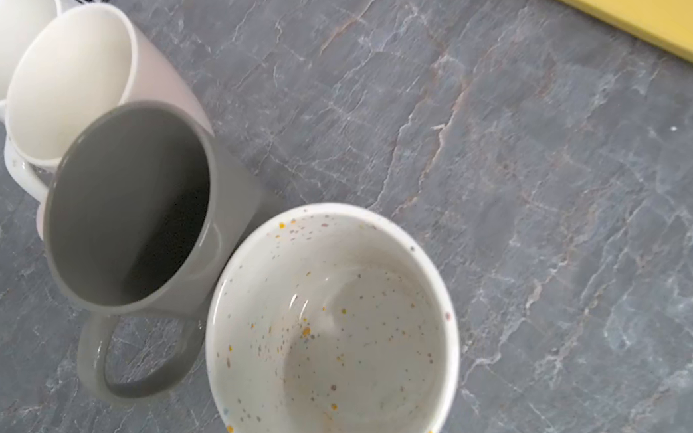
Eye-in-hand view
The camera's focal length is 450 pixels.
(1) So how far away from us is pixel column 543, row 150 in this picture?
(A) 37.8 cm (B) 24.8 cm
Solution: B
(2) How far away does pixel column 551, row 58 sit from the point where this was shot?
(A) 45.3 cm (B) 14.7 cm (C) 8.4 cm (D) 25.8 cm
Solution: D
(3) Can you tell how far pixel column 245, row 60 is from the camera?
(A) 44.4 cm (B) 30.4 cm (C) 20.8 cm
Solution: B
(4) Let me know the depth of pixel column 40, row 12.
(A) 25.6 cm (B) 86.4 cm (C) 47.0 cm
Solution: A
